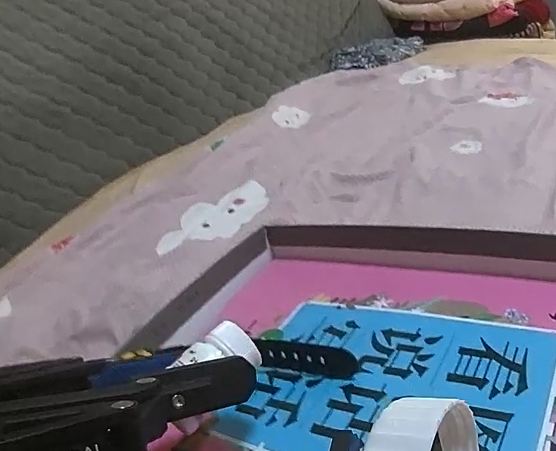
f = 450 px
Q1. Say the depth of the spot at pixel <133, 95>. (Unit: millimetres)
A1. 914mm.

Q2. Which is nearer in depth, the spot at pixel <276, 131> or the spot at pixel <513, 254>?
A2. The spot at pixel <513, 254>.

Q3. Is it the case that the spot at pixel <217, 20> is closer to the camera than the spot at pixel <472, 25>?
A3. Yes.

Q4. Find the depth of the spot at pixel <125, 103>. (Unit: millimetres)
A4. 897mm.

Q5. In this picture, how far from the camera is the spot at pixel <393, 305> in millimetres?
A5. 263mm.

